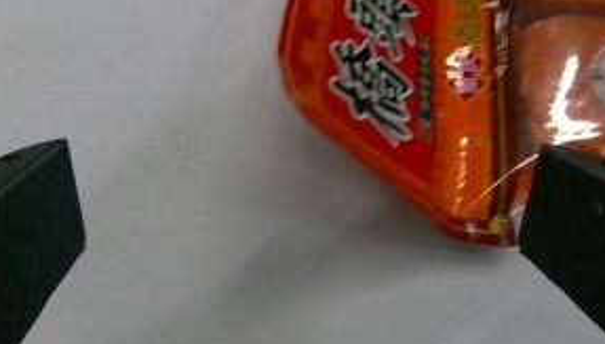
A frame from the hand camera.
Q: In this picture, how far from the camera is the red packet at (399, 64)?
A: approximately 14.9 cm
Q: How much distance lies between the red packet at (399, 64) and the spot at pixel (224, 72), point to point?
A: approximately 6.9 cm
Q: Work out how far the spot at pixel (224, 72) is from the camera's viewpoint.
A: approximately 18.0 cm
Q: I want to know how far the spot at pixel (256, 309) is from the camera.
A: approximately 13.6 cm
